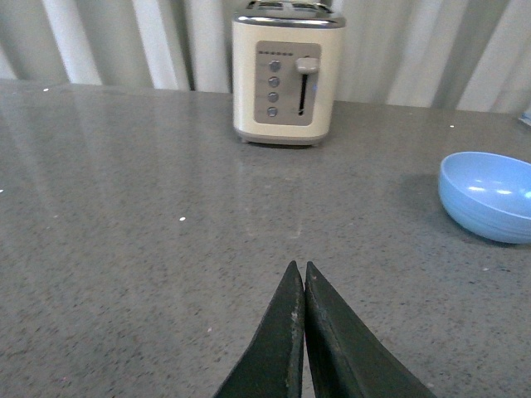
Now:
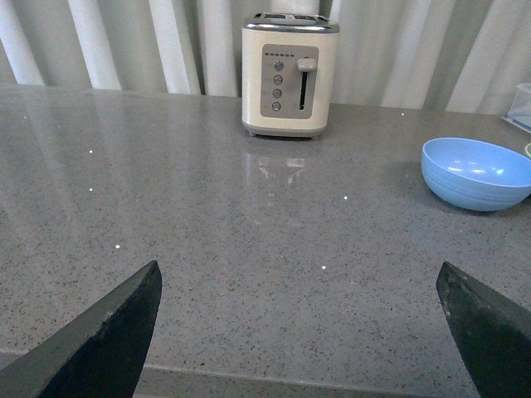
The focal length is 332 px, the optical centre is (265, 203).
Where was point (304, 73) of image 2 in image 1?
[305, 75]
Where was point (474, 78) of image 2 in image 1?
[490, 74]
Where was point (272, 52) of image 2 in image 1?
[267, 50]
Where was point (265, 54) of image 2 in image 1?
[259, 52]
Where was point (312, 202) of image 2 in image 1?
[313, 231]
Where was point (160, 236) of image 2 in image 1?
[134, 281]
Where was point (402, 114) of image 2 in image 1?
[410, 113]
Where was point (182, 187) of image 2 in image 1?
[163, 211]
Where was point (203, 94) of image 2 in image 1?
[192, 89]
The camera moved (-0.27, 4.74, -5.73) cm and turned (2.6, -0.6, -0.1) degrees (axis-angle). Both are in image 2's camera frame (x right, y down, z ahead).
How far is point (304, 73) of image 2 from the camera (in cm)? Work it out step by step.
In image 1: (305, 75)
Lens distortion: small
Corrected for the turn = (305, 75) rotated by (-2.6, 0.6, 0.1) degrees = (308, 92)
Shift in y = 92 − 73 = 19 px
Pixels from centre = 92 − 203 = -111 px
Depth = (focal length × move down − pixels from centre × move ahead) ÷ shift = (332 × 4.74 − (-111) × (-5.73)) ÷ 19 = (1573.68 − 636.03) ÷ 19 = 937.65 ÷ 19 = 49.4 cm
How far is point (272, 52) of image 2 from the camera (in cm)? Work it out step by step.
In image 1: (267, 50)
Lens distortion: small
Corrected for the turn = (267, 50) rotated by (-2.6, 0.6, 0.1) degrees = (271, 68)
Shift in y = 68 − 52 = 16 px
Pixels from centre = 68 − 203 = -135 px
Depth = (focal length × move down − pixels from centre × move ahead) ÷ shift = (332 × 4.74 − (-135) × (-5.73)) ÷ 16 = (1573.68 − 773.55) ÷ 16 = 800.13 ÷ 16 = 50.0 cm
